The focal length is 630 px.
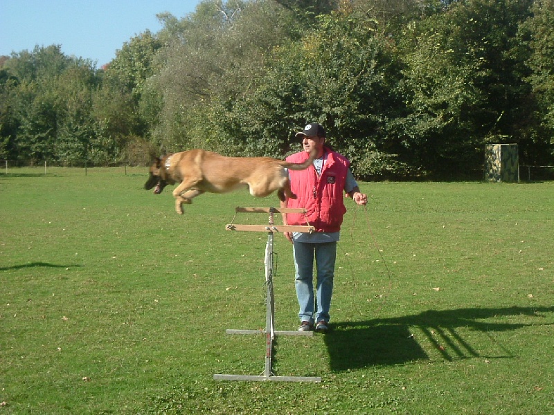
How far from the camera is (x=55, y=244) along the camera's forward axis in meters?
15.5

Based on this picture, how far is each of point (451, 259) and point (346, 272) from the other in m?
2.76

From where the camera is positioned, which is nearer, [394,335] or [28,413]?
[28,413]

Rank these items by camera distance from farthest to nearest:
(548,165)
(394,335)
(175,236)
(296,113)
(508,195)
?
(548,165) → (296,113) → (508,195) → (175,236) → (394,335)

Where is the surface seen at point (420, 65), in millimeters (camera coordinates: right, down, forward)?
(9082, -8994, 39531)

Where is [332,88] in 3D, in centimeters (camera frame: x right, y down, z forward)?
(330, -704, 3706)

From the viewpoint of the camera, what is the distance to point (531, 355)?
724 cm

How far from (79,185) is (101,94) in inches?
1257

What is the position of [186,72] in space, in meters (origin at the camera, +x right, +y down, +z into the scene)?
(-6.89, -10.33, 47.72)

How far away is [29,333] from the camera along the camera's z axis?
317 inches

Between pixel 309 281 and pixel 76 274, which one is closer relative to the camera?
pixel 309 281

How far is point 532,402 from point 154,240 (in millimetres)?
11805

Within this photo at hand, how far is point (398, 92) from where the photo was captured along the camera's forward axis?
39.1 meters

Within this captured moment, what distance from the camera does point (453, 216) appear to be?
21234 mm

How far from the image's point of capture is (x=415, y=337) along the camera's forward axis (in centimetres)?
799

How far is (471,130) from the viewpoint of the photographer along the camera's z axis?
1631 inches

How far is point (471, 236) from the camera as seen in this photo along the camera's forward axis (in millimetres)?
16594

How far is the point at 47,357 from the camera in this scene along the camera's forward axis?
713 cm

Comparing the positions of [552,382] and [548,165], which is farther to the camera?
[548,165]

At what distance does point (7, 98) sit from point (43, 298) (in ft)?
221

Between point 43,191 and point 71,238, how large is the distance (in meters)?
18.8

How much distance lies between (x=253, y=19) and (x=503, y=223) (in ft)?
114

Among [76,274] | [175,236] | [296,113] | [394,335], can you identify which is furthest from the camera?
[296,113]
